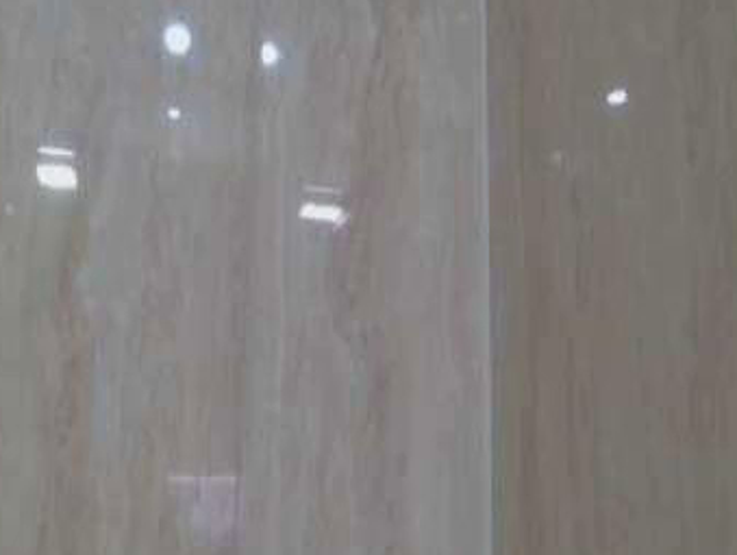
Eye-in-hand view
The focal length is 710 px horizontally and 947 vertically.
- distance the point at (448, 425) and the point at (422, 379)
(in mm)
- 33 millimetres
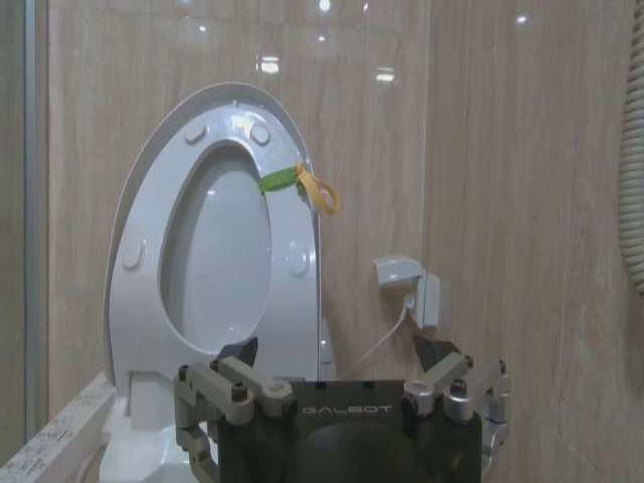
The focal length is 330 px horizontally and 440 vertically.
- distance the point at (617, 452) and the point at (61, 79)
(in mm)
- 1322 millimetres
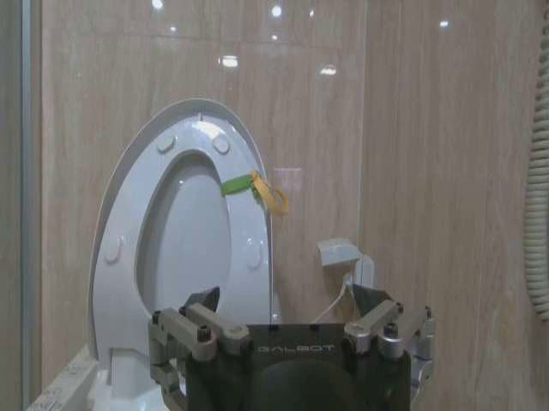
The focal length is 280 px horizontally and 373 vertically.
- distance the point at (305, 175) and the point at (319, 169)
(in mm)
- 50 millimetres
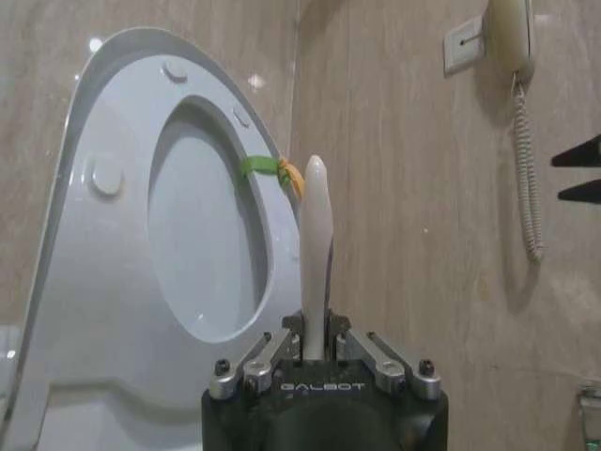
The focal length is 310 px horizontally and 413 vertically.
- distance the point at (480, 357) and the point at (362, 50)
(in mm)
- 758 millimetres
